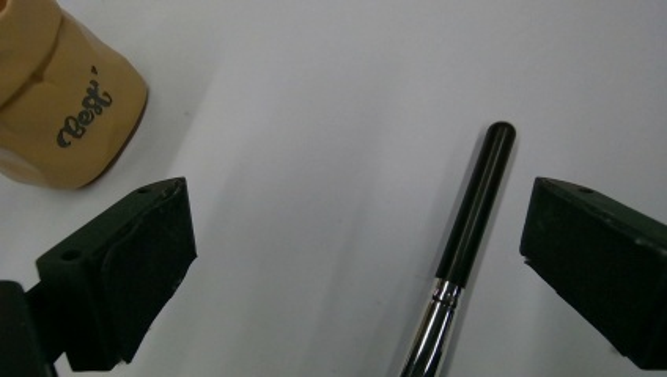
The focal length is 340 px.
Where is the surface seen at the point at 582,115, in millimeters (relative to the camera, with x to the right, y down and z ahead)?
(113, -33, 153)

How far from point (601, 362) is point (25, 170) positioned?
256 millimetres

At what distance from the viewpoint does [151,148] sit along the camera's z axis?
0.607 ft

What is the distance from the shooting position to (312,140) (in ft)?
0.560

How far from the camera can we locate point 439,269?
0.137 meters

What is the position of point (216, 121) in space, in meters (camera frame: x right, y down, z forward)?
(-0.063, -0.036, 0.184)

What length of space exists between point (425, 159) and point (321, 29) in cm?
9.6

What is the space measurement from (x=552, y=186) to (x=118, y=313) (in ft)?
0.319

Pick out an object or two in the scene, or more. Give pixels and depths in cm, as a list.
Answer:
- brush handle [472, 228]: 13.8 cm

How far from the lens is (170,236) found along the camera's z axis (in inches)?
3.24

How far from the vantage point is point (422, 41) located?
17.8 cm

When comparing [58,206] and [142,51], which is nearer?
[58,206]

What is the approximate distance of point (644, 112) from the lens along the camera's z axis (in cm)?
14.9

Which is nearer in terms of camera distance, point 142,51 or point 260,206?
point 260,206

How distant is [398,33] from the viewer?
0.182m

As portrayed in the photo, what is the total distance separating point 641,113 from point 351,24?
14.4 centimetres

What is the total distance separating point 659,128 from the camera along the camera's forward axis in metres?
0.146
